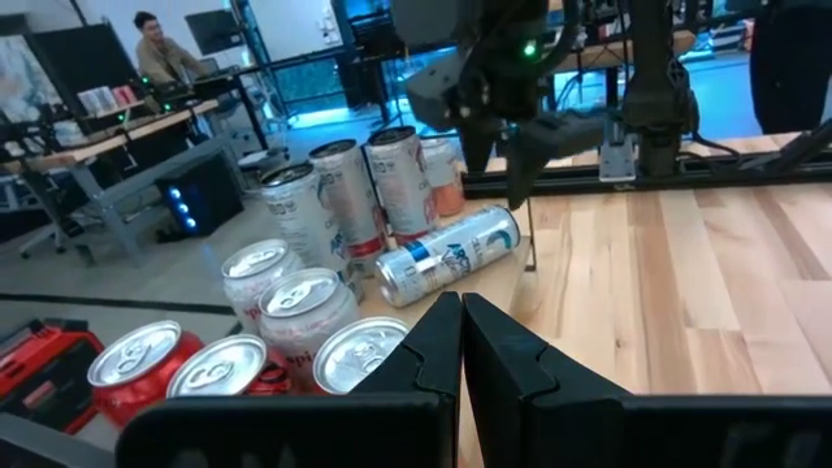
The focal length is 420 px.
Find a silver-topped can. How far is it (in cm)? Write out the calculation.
Pixel: (359, 346)
Edges: (317, 384), (391, 319)
Apparent span = sqrt((391 - 317)^2 + (384 - 319)^2) = 98 px
Physical span ≈ 5.1 cm
Depth = focal length * physical span / apparent span = 420 * 5.1 / 98 = 21.9 cm
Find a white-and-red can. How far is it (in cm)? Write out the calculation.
Pixel: (394, 144)
Edges: (380, 190), (425, 177)
Apparent span = sqrt((425 - 380)^2 + (190 - 177)^2) = 47 px
Physical span ≈ 5.2 cm
Depth = focal length * physical span / apparent span = 420 * 5.2 / 47 = 46.5 cm
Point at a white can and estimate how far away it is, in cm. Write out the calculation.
Pixel: (264, 260)
Edges: (233, 307), (280, 240)
Apparent span = sqrt((280 - 233)^2 + (307 - 240)^2) = 82 px
Physical span ≈ 6.4 cm
Depth = focal length * physical span / apparent span = 420 * 6.4 / 82 = 32.8 cm
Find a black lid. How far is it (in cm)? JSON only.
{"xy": [339, 147], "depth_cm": 45.6}
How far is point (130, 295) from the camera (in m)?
2.613
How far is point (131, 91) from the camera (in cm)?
322.7
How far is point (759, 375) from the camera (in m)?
0.336
